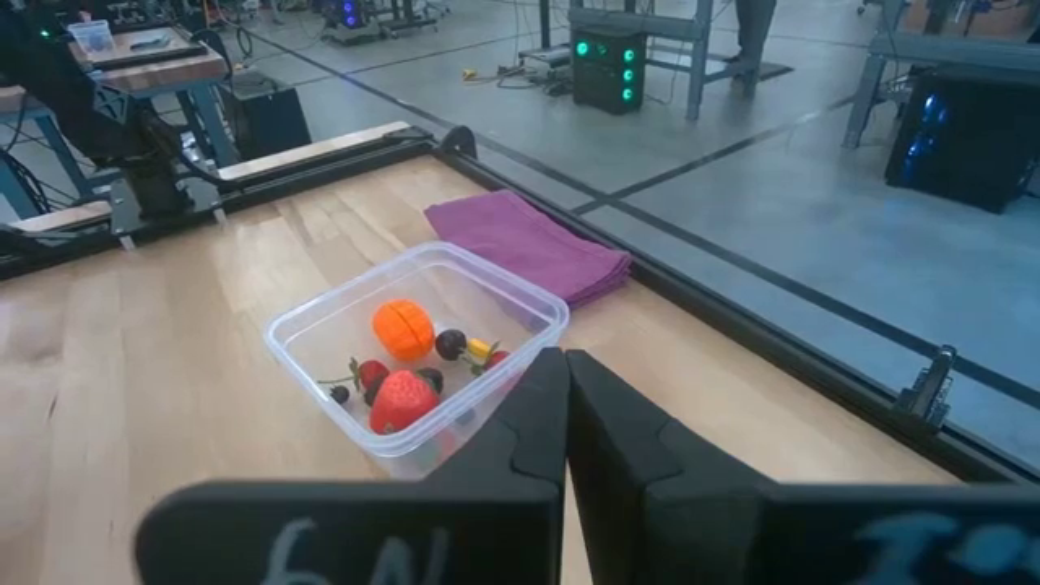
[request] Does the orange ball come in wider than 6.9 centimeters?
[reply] No
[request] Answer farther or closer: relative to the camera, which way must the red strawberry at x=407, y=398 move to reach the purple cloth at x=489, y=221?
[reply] farther
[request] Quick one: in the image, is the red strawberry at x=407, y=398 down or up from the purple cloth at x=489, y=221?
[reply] down
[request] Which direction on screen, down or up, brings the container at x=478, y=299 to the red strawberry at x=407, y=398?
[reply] down
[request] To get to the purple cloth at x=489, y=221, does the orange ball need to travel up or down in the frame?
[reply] up
